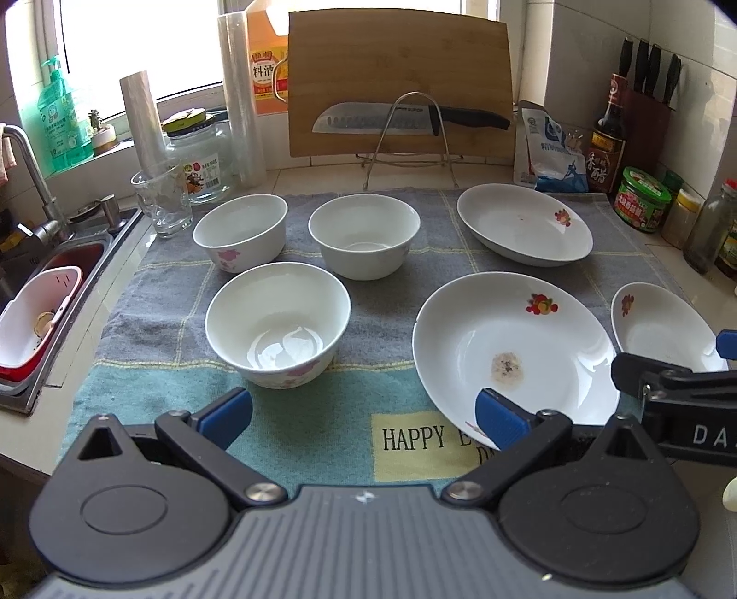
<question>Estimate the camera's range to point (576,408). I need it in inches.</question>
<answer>9.0</answer>
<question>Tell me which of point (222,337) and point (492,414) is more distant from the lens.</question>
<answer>point (222,337)</answer>
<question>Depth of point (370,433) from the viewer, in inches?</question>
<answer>9.3</answer>
